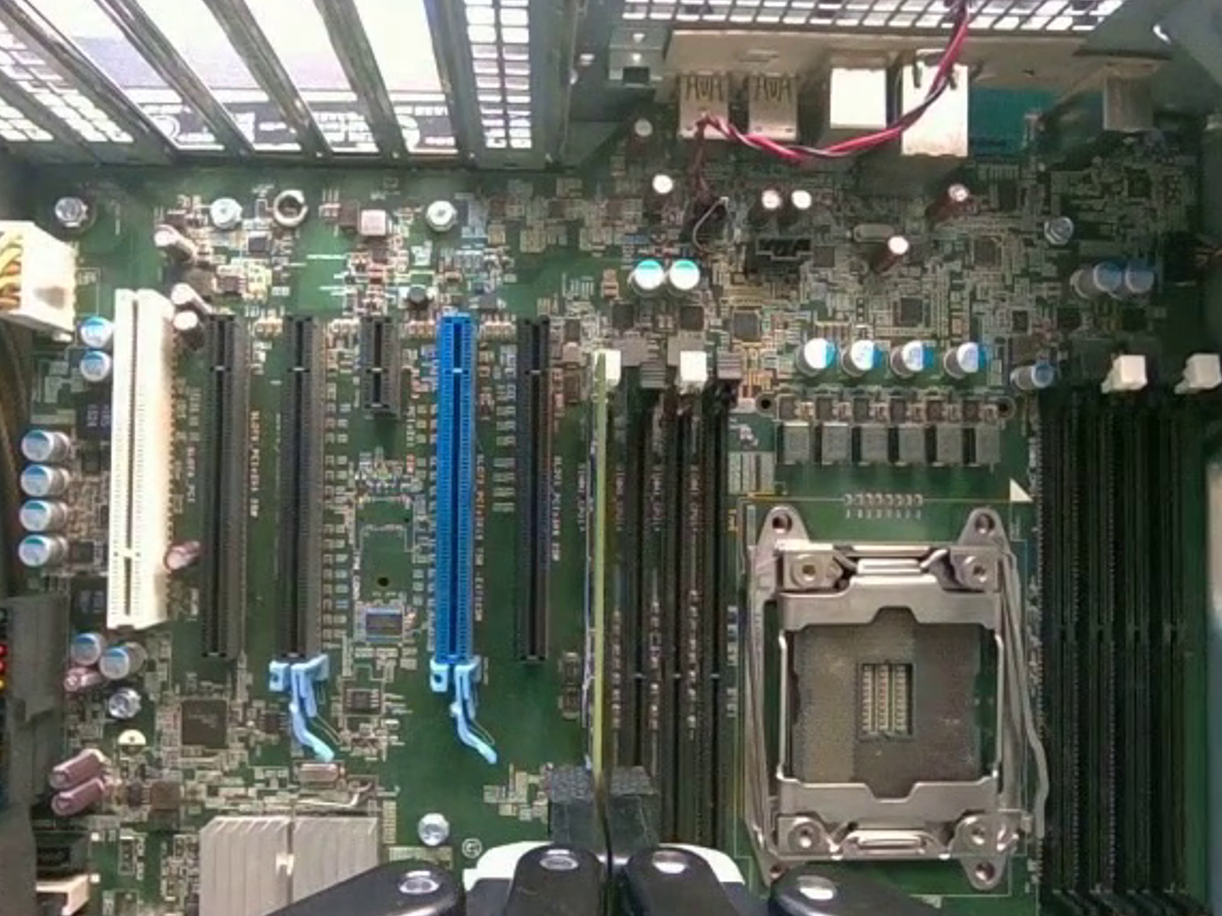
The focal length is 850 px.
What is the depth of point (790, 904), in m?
0.09
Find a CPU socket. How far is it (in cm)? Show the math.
Location: (889, 685)
Edges: (888, 859), (895, 544)
Size in the image = sqrt((895 - 888)^2 + (859 - 544)^2) = 315 px
Real size ≈ 8.4 cm
Depth = focal length * real size / size in the image = 850 * 8.4 / 315 = 22.7 cm
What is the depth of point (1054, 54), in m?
0.20
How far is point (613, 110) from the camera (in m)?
0.23
